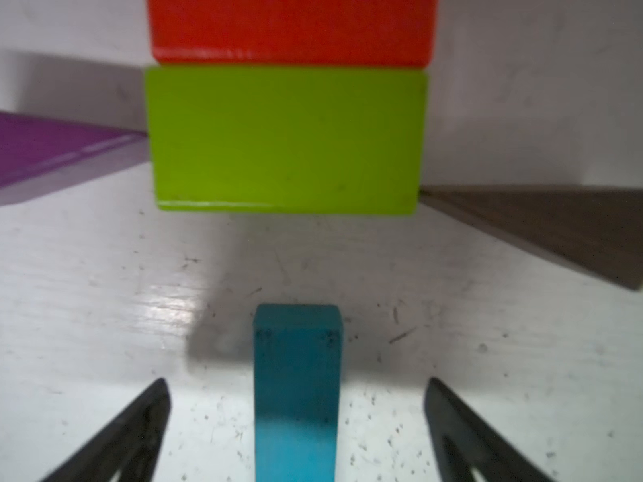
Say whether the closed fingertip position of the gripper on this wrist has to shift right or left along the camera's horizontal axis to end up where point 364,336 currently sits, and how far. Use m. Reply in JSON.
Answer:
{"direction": "right", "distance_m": 0.024}

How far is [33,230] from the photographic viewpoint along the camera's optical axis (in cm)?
8.5

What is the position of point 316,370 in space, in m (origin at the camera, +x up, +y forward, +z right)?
(-0.040, 0.090, -0.002)

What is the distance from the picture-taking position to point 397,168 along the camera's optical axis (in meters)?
0.062

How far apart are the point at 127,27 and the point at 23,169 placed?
49 millimetres

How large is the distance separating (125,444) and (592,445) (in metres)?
0.178

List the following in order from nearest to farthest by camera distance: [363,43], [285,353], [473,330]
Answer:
1. [363,43]
2. [285,353]
3. [473,330]

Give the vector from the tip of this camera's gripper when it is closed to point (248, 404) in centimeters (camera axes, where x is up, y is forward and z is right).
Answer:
(-1.2, 1.3, -2.2)

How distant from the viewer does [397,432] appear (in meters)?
0.117

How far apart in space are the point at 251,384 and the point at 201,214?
0.215 feet

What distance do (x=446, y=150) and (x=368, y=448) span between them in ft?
0.375

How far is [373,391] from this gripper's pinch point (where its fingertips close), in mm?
33

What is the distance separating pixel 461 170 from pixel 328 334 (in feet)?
0.218

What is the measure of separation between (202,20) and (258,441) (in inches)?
4.54

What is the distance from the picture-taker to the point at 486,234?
0.100 meters

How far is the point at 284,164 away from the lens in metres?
0.060

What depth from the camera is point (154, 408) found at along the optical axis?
0.081 metres

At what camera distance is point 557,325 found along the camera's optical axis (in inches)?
4.37

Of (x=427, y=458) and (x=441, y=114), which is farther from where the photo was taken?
(x=427, y=458)

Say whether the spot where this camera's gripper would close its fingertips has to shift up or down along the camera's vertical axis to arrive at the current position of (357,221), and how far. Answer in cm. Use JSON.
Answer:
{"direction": "up", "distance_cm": 5.6}

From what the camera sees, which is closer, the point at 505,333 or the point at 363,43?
the point at 363,43

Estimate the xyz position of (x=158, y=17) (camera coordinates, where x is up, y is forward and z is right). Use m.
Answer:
(0.042, 0.052, -0.033)

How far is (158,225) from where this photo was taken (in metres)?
0.089

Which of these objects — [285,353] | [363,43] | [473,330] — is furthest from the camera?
[473,330]

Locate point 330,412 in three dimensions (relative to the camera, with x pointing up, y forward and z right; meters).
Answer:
(-0.055, 0.094, 0.003)

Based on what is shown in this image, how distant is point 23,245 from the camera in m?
0.086

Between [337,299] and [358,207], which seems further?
[337,299]
